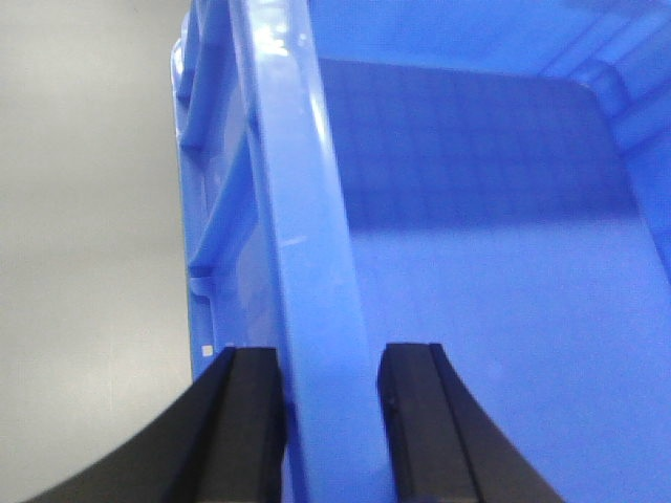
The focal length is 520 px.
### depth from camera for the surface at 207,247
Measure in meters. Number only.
0.251

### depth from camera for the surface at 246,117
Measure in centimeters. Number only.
11.7

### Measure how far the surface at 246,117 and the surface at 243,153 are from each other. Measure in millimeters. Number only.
17

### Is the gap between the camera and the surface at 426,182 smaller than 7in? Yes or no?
No.

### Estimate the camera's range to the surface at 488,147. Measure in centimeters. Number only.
34.5

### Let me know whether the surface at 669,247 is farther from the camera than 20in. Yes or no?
No.

